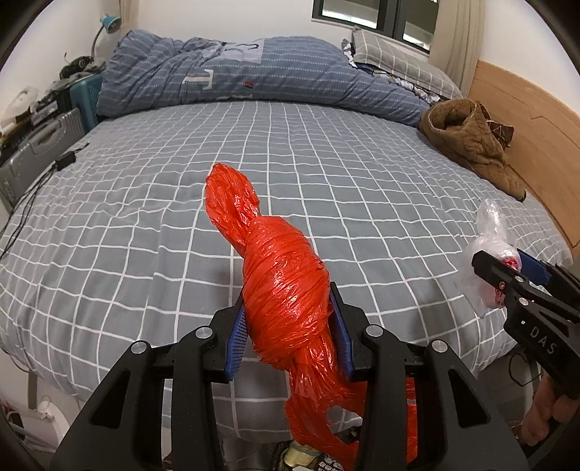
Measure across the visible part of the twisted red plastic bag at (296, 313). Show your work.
Actual size ≈ 3.8 cm
Edge pixels: (247, 330), (330, 302)
Apparent size = √((330 - 247)² + (330 - 302)²) = 88 px
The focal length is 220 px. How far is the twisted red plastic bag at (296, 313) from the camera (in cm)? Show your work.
Distance = focal length · actual size / apparent size = 220 · 3.8 / 88 = 9.5 cm
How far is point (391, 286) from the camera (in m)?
0.226
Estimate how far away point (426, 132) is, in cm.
66.2
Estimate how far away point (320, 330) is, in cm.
8.4
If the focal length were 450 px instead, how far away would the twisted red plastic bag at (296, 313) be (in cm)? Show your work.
Distance = focal length · actual size / apparent size = 450 · 3.8 / 88 = 19.4 cm
